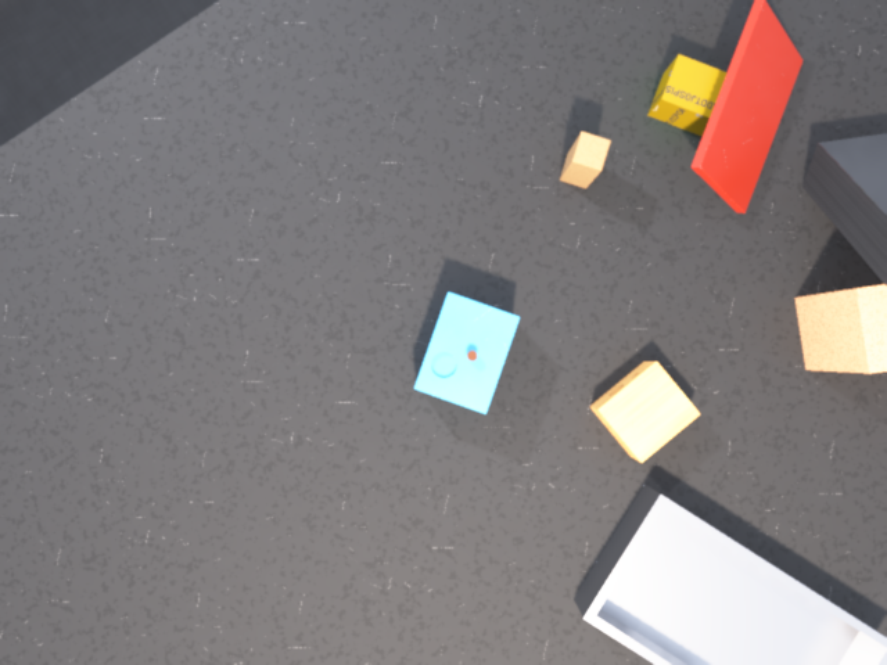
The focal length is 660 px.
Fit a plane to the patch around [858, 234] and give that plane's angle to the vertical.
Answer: 0°.
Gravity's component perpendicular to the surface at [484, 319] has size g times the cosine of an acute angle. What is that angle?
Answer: 0°.
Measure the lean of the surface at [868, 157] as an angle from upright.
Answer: 48°.
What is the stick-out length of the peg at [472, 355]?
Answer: 0.9 cm.
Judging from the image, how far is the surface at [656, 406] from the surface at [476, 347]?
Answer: 16.0 cm.
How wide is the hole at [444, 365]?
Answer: 2.1 cm.
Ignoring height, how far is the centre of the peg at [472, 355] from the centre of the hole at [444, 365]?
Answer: 2.4 cm.
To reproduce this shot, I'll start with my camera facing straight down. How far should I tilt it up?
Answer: 2°.
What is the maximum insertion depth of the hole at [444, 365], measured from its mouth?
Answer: 0.4 cm.
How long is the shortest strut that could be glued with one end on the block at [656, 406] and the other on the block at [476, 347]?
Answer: 8.9 cm.
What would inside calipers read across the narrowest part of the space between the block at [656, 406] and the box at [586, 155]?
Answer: 16.1 cm.
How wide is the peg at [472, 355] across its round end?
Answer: 0.8 cm.
